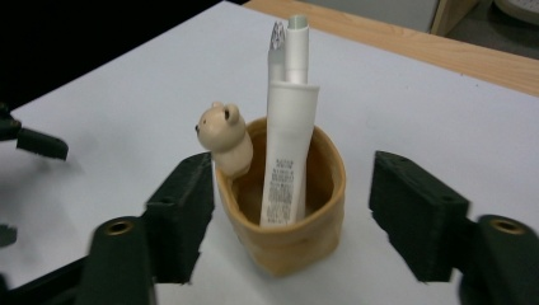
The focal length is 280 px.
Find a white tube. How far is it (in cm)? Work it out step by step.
Position in the image: (293, 98)
Endpoints: (267, 153), (306, 157)
Apparent size = sqrt((306 - 267)^2 + (157 - 153)^2) = 39 px
Real size ≈ 2.1 cm
Depth = focal length * real size / apparent size = 280 * 2.1 / 39 = 15.1 cm
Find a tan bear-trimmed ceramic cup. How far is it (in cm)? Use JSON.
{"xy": [285, 248], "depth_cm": 13.8}
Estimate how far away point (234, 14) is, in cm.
45.5
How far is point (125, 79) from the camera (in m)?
0.378
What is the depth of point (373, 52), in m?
0.329
